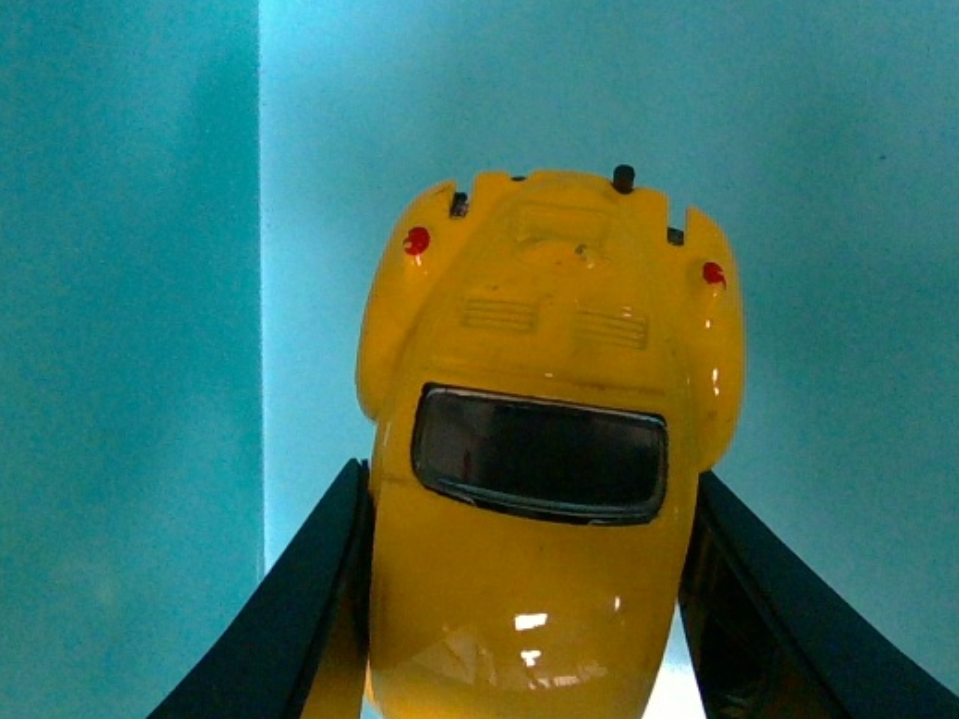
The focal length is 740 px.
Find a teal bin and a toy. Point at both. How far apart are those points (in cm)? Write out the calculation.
Teal bin: pixel (159, 87), depth ~ 15.5 cm
Toy: pixel (549, 368), depth ~ 7.6 cm
Gap across the image ~ 8.8 cm
Depth gap = 15.5 - 7.6 = 7.9 cm
Straight-line distance = sqrt(gap across the image**2 + depth gap**2) = sqrt(8.8**2 + 7.9**2) = 11.8 cm
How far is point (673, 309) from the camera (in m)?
0.080
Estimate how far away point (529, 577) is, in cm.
7.5
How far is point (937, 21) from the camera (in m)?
0.147
